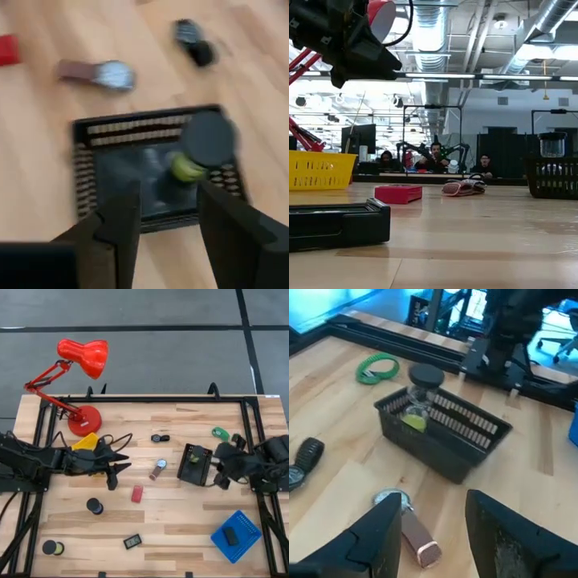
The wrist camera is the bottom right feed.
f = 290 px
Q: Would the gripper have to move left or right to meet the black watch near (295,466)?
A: left
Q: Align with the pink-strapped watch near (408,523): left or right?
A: left
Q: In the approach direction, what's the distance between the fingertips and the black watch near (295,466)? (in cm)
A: 20.4
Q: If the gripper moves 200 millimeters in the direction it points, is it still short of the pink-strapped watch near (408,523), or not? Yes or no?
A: No.
